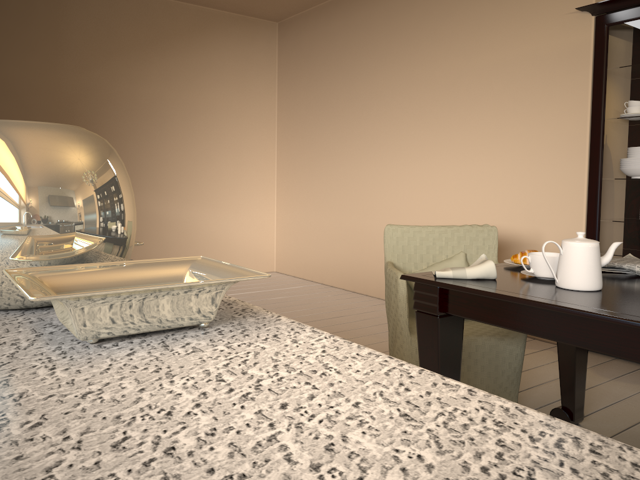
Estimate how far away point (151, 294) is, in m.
0.482
